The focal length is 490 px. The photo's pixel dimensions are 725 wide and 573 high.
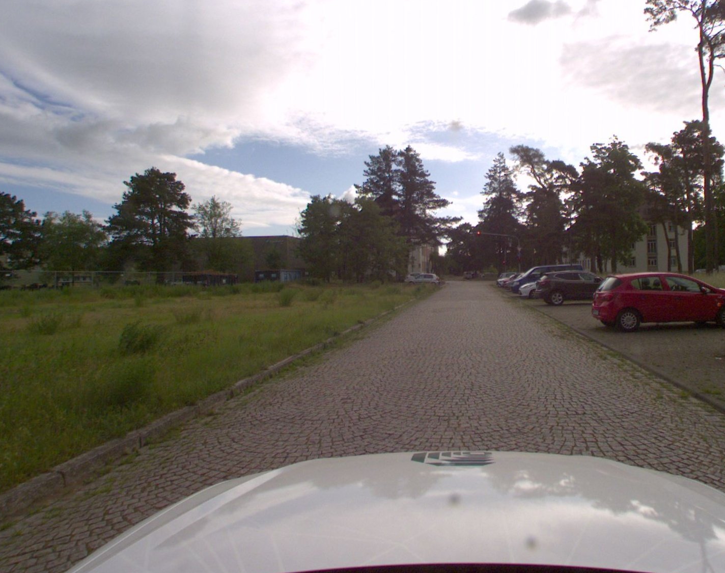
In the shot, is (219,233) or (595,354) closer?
(595,354)

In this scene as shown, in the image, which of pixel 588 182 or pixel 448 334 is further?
pixel 588 182

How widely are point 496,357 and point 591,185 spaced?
47453 mm

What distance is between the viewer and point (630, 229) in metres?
59.5

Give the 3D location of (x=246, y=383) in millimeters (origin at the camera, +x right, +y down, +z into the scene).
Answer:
(-1653, 1428, 7873)

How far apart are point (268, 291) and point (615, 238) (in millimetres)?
46195

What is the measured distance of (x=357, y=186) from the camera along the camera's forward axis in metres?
77.0

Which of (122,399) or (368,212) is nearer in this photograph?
(122,399)

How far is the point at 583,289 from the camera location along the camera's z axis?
2126cm

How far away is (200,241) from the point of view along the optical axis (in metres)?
80.4

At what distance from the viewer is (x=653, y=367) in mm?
7278

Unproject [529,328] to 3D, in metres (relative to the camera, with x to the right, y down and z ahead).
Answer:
(4.61, 1.15, 12.99)

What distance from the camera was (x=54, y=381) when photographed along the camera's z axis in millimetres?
7176

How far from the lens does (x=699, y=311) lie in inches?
437

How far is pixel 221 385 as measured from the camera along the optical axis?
724 cm

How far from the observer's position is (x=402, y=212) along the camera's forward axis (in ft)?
244

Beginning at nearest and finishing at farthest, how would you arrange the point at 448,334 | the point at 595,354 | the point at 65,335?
the point at 595,354 → the point at 448,334 → the point at 65,335

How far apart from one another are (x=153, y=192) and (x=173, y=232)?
6.61 meters

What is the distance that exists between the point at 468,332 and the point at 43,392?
28.3 feet

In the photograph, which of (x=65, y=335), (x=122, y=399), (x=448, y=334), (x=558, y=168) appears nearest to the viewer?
(x=122, y=399)

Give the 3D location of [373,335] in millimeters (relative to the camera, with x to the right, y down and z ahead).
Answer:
(423, 1290, 13439)

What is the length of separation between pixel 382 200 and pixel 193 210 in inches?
1210

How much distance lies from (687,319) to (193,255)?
80.9 m
